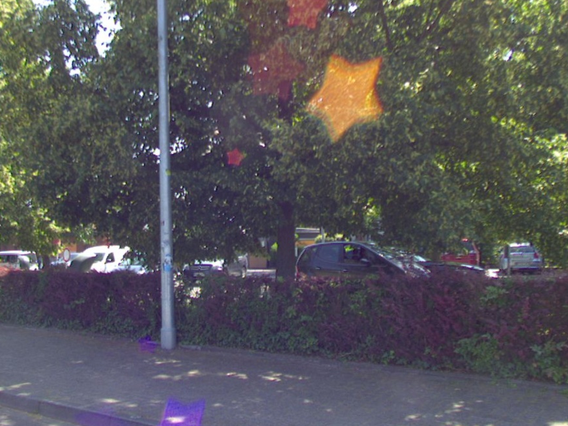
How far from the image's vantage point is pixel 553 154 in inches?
328

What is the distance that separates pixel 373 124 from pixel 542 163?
3.61m

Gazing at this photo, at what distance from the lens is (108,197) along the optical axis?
34.7 feet

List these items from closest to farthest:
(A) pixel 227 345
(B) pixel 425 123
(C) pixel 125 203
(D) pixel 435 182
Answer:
(D) pixel 435 182, (A) pixel 227 345, (B) pixel 425 123, (C) pixel 125 203

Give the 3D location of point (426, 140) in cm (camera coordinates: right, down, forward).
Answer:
(173, -86, 845)

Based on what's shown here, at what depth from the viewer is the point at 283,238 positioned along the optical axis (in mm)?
11233

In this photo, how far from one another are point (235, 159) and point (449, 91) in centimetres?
318

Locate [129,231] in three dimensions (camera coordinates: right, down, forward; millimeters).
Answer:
(-2899, 337, 11916)

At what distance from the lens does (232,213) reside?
10655mm

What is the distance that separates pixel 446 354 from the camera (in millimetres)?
7221

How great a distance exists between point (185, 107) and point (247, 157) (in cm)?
140

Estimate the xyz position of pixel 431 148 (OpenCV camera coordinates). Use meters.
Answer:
(1.78, -0.76, 8.45)

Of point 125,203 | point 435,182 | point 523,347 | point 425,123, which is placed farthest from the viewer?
point 125,203

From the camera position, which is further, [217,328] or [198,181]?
[198,181]

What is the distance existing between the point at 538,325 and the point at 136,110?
6.12m

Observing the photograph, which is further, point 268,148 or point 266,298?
point 268,148

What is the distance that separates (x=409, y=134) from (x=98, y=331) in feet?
18.5

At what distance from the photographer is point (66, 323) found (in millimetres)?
10436

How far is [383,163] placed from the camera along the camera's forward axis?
755 centimetres

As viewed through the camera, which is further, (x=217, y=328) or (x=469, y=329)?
(x=217, y=328)

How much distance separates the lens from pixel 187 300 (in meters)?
9.34

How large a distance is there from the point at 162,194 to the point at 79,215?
1.72 m

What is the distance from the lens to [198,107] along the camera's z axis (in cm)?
1013
